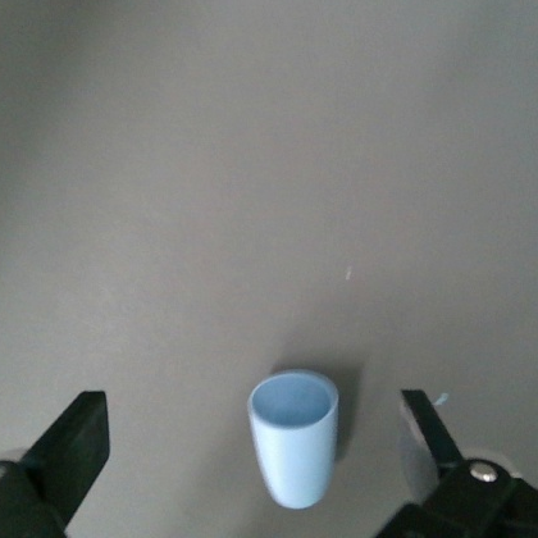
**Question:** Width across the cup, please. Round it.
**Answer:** 8 centimetres

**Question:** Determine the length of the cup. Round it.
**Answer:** 13 centimetres

